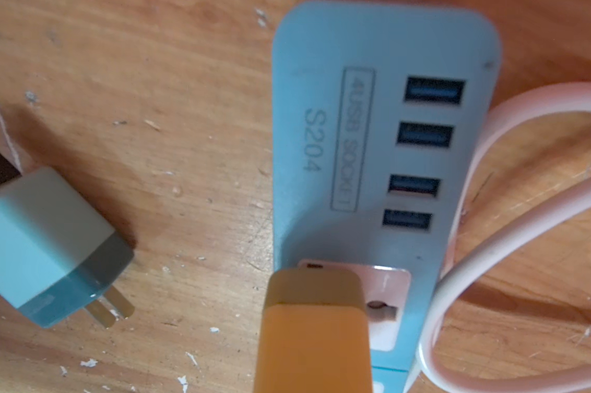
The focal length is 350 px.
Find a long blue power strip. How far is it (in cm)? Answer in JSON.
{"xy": [383, 73], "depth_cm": 7.7}
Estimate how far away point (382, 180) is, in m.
0.088
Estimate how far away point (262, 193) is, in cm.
13.1
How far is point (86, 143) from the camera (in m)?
0.128
